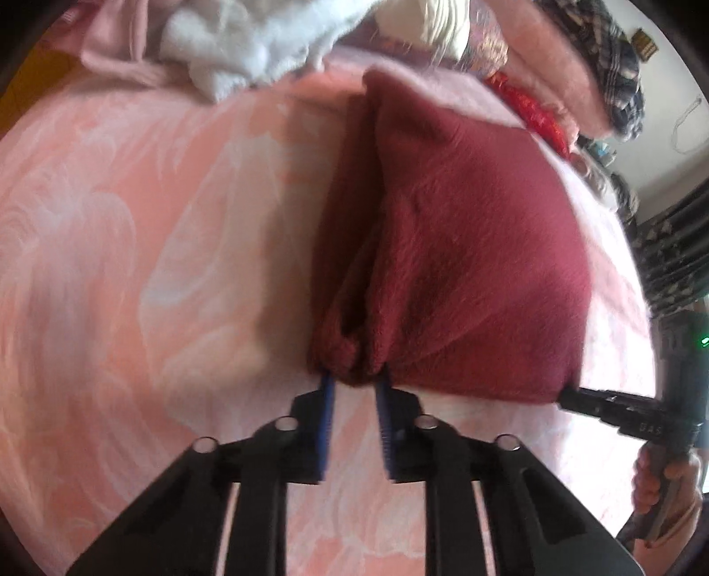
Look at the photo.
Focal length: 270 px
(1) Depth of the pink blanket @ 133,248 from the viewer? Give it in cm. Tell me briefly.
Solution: Depth: 11.9cm.
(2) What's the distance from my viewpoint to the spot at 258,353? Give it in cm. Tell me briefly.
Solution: It's roughly 12.8cm from the lens.
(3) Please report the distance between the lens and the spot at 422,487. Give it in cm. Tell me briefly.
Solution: 13.0cm, roughly.
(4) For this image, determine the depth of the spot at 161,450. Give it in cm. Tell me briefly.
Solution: Estimated at 9.4cm.
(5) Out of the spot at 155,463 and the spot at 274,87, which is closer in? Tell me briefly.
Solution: Closer: the spot at 155,463
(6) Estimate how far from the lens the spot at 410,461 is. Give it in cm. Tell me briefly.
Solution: I'd say 6.8cm.
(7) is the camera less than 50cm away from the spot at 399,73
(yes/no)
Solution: Yes
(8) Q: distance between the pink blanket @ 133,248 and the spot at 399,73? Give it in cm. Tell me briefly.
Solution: They're about 39.4cm apart.
